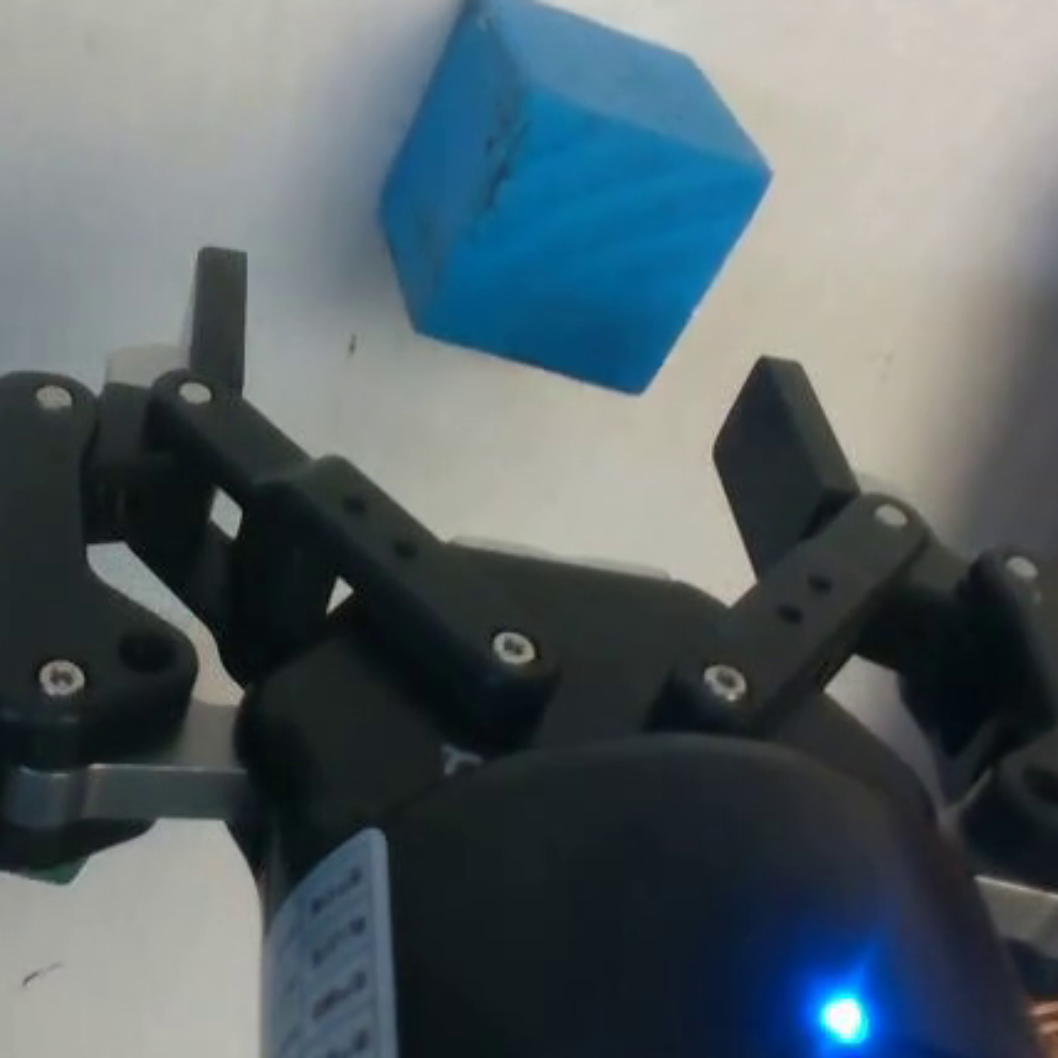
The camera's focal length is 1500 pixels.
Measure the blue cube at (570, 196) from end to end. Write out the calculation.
Real size: about 6.7 cm
Edge pixels: (500, 355), (639, 41)
Size in the image = sqrt((639 - 500)^2 + (355 - 41)^2) = 343 px
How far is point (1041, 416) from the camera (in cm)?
36.5
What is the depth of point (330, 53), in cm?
29.2
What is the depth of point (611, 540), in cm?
38.0
